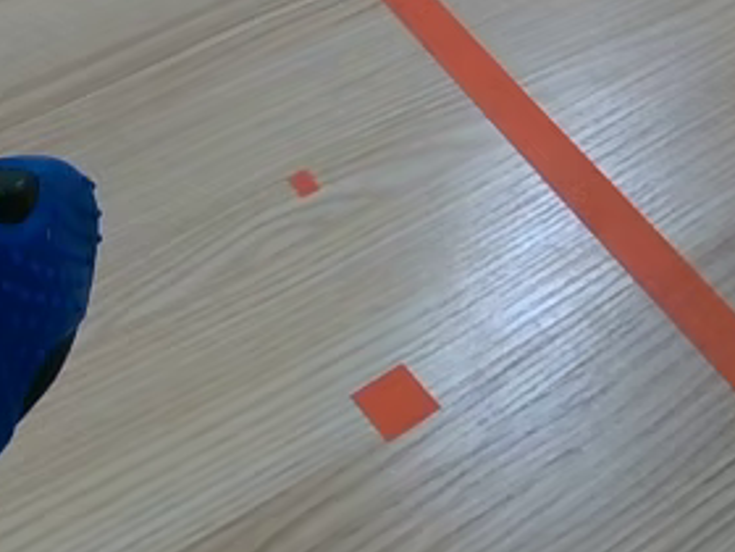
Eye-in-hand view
Operator: How far away from the viewer does the point at (158, 361) sit (inches)?
Robot: From where the picture was taken, the point at (158, 361) is about 12.7 inches away.
Operator: Say whether the point at (652, 456) sits closer to the lens than the point at (248, 114) does.
Robot: yes
Operator: Quick one: depth of the point at (492, 161) (inches)?
Robot: The point at (492, 161) lies at roughly 14.0 inches from the camera.
